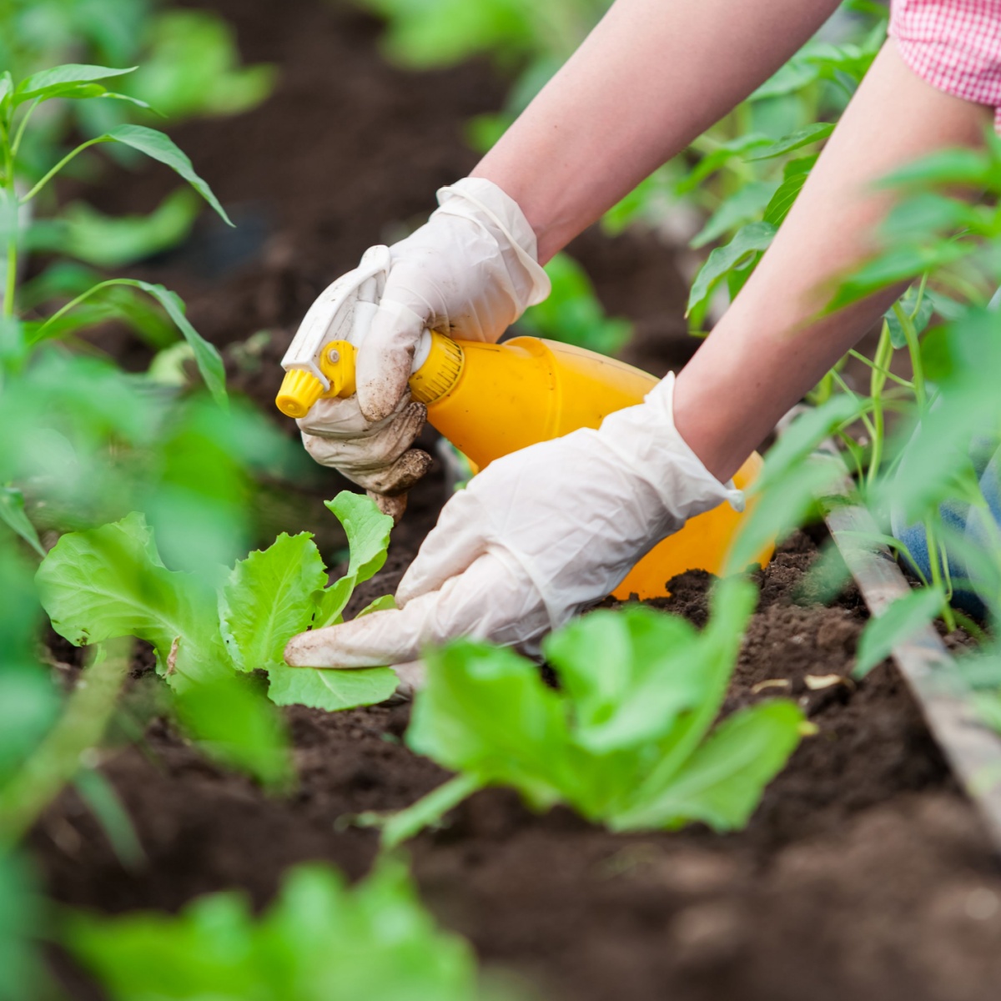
**Find the distance between the yellow spray bottle at 511,412 and the camera. Give it in mm. Return JSON.**
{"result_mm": 835}

**Whats the length of the yellow bottle cap at 312,386
Give it in mm. Return JSON.**
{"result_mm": 43}

**How distant is the yellow bottle cap at 312,386 from the second white latex glove at 534,540 (mm)? Return JSON.**
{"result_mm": 127}

